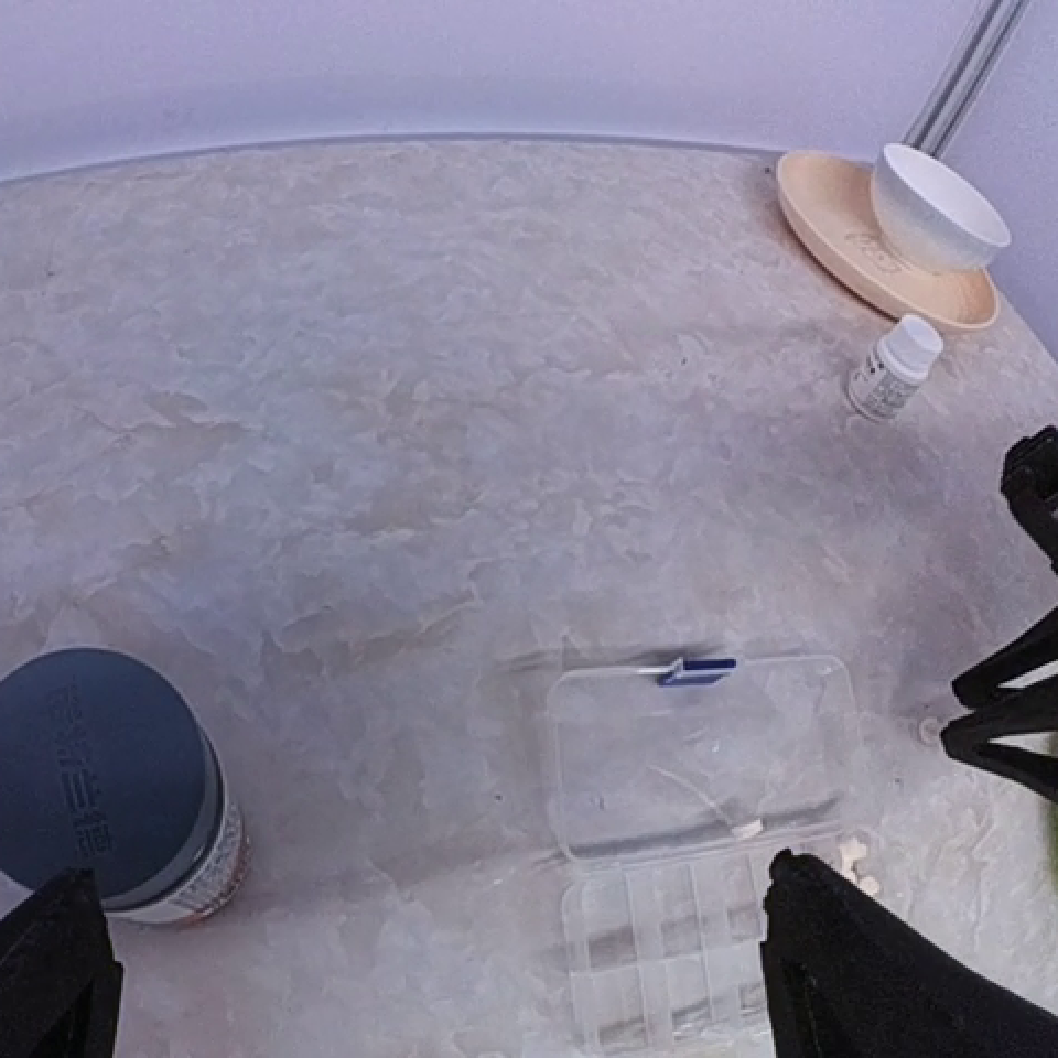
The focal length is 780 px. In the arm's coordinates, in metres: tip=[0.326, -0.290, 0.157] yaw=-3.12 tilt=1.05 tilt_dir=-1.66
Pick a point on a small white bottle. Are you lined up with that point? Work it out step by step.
Small white bottle: pixel (902, 358)
Spot straight below the gripper: (353, 956)
Error right in the picture ~ 0.278 m
Error up in the picture ~ 0.259 m
Picture right, in the arm's axes = (cos(yaw), sin(yaw)) = (cos(-3.12), sin(-3.12)) = (-1.000, -0.022)
Picture up, in the arm's axes = (-sin(yaw), cos(yaw)) = (0.022, -1.000)
Move = error right * picture right + error up * picture up = 0.278 * (-1.000, -0.022) + 0.259 * (0.022, -1.000) = (-0.272, -0.265) m
New position = tip + move = (0.326, -0.290) + (-0.272, -0.265) = (0.054, -0.555) m
Length of the move = sqrt((-0.272)**2 + (-0.265)**2) = 0.380 m
Lined up (within 0.02 m)? 0.380 >= 0.02, so no
